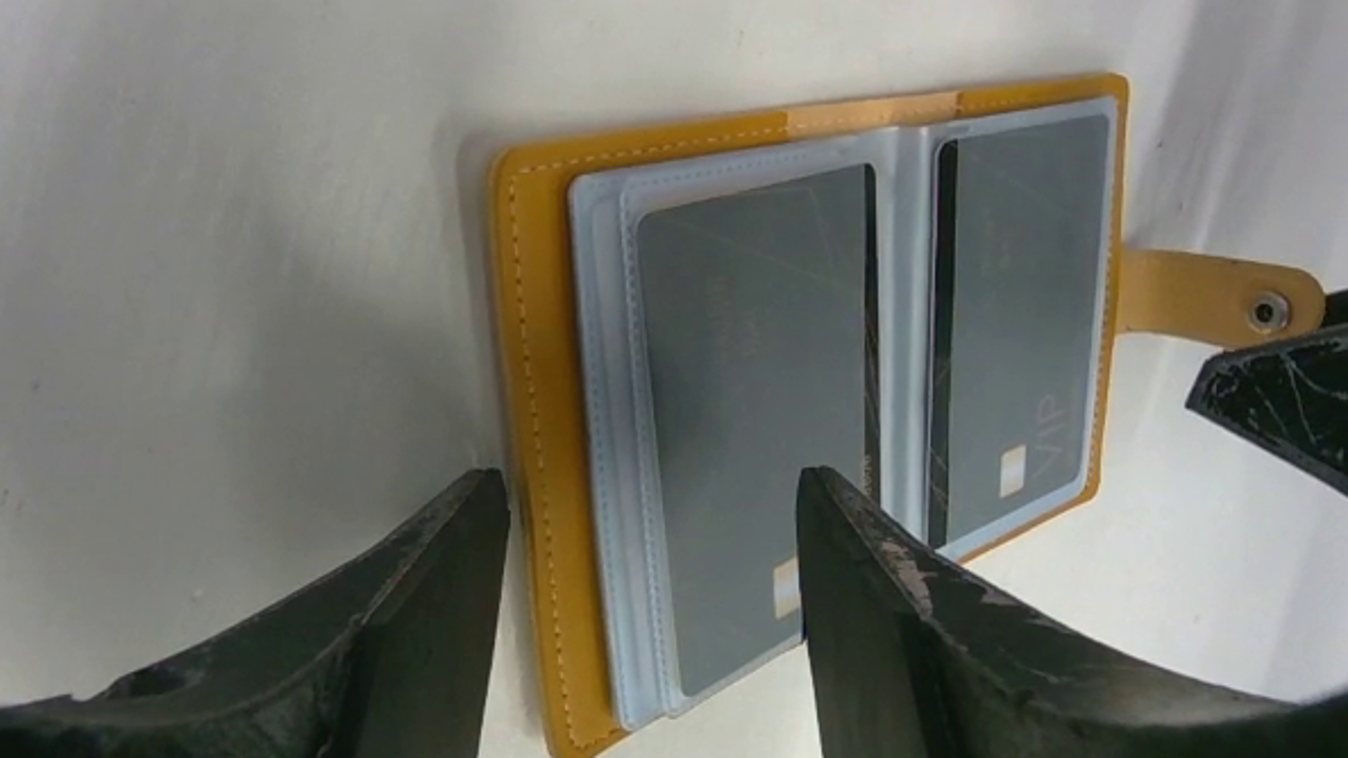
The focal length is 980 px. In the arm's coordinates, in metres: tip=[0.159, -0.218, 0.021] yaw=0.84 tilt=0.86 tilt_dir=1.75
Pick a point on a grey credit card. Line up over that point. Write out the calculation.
Grey credit card: at (754, 257)
Going straight down, the gripper lands at: (618, 475)
Offset right in the picture ≈ 0.028 m
Offset up in the picture ≈ 0.032 m
Picture right, in the arm's axes = (cos(yaw), sin(yaw)) = (cos(0.84), sin(0.84)) = (0.667, 0.745)
Picture up, in the arm's axes = (-sin(yaw), cos(yaw)) = (-0.745, 0.667)
Move = offset right × picture right + offset up × picture up = 0.028 × (0.667, 0.745) + 0.032 × (-0.745, 0.667) = (-0.005, 0.042) m
Target = tip + move = (0.159, -0.218) + (-0.005, 0.042) = (0.154, -0.176) m
Distance to move = √((-0.005)² + 0.042²) = 0.042 m
Already lined up (within 0.02 m)? 0.042 ≥ 0.02, so no
